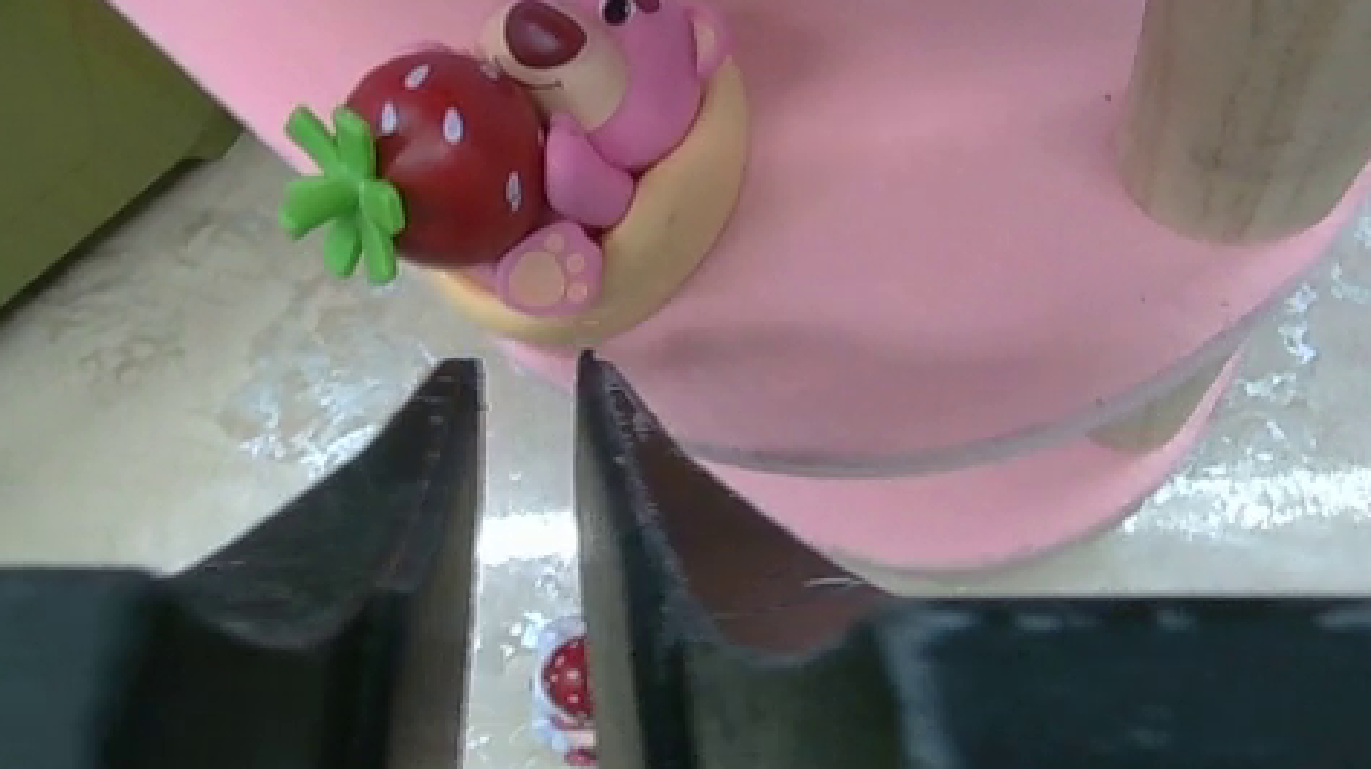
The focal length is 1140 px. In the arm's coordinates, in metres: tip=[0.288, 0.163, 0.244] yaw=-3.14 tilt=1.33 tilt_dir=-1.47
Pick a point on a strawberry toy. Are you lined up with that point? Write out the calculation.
Strawberry toy: at (429, 157)
Spot straight below the gripper: (607, 447)
Gap right in the image ≈ -0.006 m
Gap up in the image ≈ 0.025 m
Image right, in the arm's axes = (cos(yaw), sin(yaw)) = (cos(-3.14), sin(-3.14)) = (-1.000, -0.002)
Image up, in the arm's axes = (-sin(yaw), cos(yaw)) = (0.002, -1.000)
Move = gap right × image right + gap up × image up = -0.006 × (-1.000, -0.002) + 0.025 × (0.002, -1.000) = (0.006, -0.025) m
Target = tip + move = (0.288, 0.163) + (0.006, -0.025) = (0.294, 0.138) m
Length of the move = √(0.006² + (-0.025)²) = 0.026 m
Lined up (within 0.02 m)? 0.026 ≥ 0.02, so no
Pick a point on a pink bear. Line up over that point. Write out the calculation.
Pink bear: at (614, 56)
Spot straight below the gripper: (607, 447)
Gap right in the image ≈ 0.015 m
Gap up in the image ≈ 0.045 m
Image right, in the arm's axes = (cos(yaw), sin(yaw)) = (cos(-3.14), sin(-3.14)) = (-1.000, -0.002)
Image up, in the arm's axes = (-sin(yaw), cos(yaw)) = (0.002, -1.000)
Move = gap right × image right + gap up × image up = 0.015 × (-1.000, -0.002) + 0.045 × (0.002, -1.000) = (-0.015, -0.045) m
Target = tip + move = (0.288, 0.163) + (-0.015, -0.045) = (0.273, 0.118) m
Length of the move = √((-0.015)² + (-0.045)²) = 0.047 m
Lined up before the move (within 0.02 m)? 0.047 ≥ 0.02, so no
